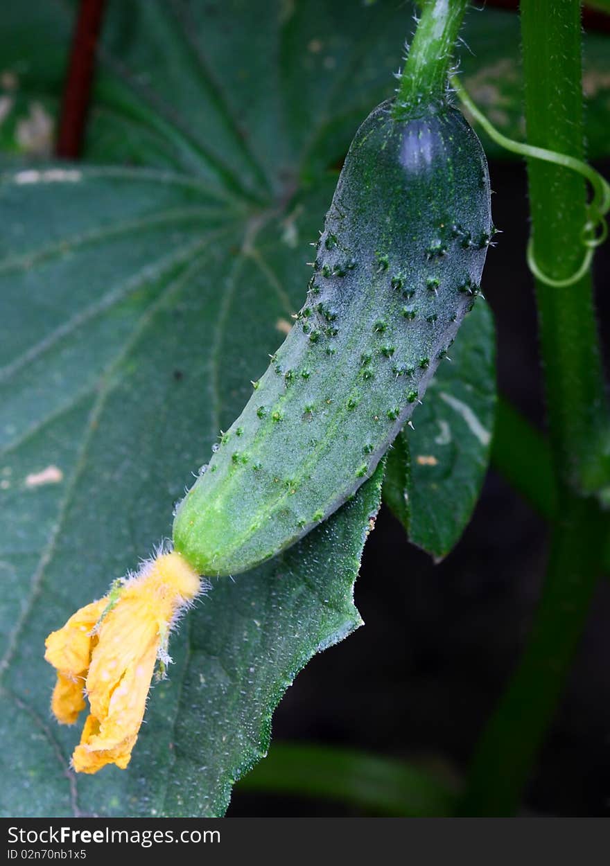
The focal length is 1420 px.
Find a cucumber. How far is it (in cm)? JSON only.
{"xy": [350, 340], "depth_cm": 25.9}
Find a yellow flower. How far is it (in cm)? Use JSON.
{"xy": [118, 658], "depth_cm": 25.7}
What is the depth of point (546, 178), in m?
0.287
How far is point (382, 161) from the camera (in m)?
0.256
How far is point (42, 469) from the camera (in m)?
0.326
